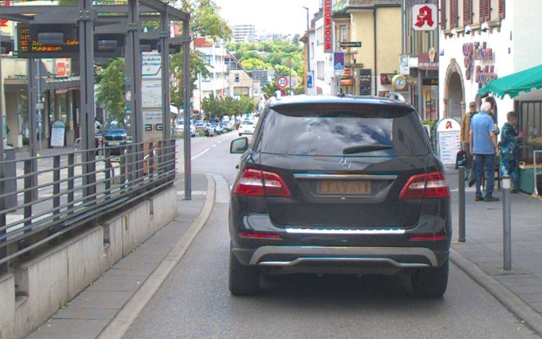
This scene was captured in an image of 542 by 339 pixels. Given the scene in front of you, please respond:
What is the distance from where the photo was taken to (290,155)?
25.6 ft

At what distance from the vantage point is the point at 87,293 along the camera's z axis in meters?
8.54

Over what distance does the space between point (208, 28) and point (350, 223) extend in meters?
14.0

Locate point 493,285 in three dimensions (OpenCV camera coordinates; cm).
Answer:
(208, 103, 900)

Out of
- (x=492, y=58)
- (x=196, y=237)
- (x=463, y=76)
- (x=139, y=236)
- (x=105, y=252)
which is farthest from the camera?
(x=463, y=76)

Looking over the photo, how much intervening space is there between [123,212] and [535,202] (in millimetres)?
9075

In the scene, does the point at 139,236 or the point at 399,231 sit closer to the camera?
the point at 399,231

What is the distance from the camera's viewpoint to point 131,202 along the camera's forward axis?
11000 mm

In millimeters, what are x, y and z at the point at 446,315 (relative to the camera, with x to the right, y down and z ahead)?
(1423, 1125, 7854)

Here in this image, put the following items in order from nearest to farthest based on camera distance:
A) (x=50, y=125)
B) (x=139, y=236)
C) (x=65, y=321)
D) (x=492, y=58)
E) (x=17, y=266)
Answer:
(x=17, y=266) → (x=65, y=321) → (x=139, y=236) → (x=492, y=58) → (x=50, y=125)

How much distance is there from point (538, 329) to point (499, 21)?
15.0 metres

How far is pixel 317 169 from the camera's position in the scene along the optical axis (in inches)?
303

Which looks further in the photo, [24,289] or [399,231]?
[399,231]

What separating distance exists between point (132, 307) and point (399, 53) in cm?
4919

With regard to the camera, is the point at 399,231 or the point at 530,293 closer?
the point at 399,231

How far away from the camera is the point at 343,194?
24.9 feet

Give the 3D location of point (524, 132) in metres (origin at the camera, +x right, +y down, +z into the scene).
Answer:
(5.05, -0.69, 19.00)

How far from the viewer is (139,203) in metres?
11.8

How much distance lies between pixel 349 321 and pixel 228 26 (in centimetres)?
1425

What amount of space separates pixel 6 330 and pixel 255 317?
220cm

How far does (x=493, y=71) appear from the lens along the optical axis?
71.4ft

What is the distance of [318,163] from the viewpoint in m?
7.72

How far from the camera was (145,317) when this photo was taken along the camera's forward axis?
759 cm
